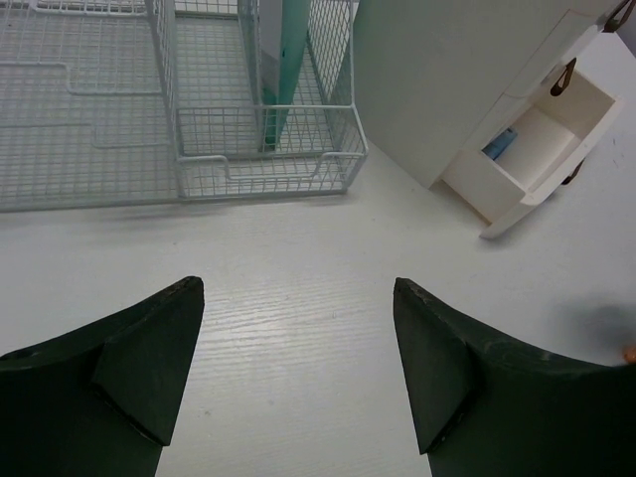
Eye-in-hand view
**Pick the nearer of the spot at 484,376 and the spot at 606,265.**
the spot at 484,376

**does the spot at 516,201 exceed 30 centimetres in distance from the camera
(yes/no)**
yes

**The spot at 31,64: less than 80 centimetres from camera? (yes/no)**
yes

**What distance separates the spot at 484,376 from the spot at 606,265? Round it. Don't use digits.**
fifty-one centimetres

